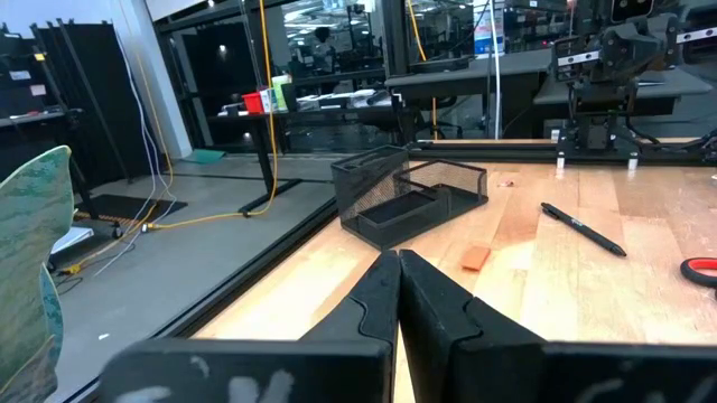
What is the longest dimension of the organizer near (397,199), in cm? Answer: 22.5
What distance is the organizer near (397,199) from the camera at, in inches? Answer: 21.2
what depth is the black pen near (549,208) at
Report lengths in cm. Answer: 49.1
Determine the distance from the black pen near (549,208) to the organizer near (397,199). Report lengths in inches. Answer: 8.2
